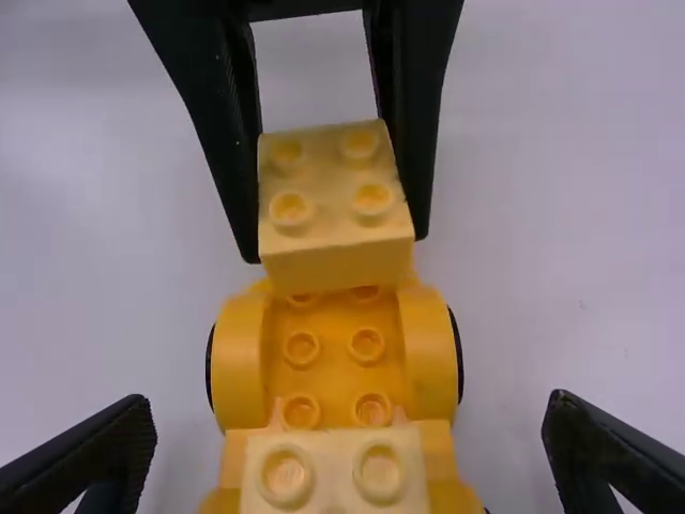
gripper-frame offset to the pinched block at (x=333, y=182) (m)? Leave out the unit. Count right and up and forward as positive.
(-0.003, 0.048, 0.021)

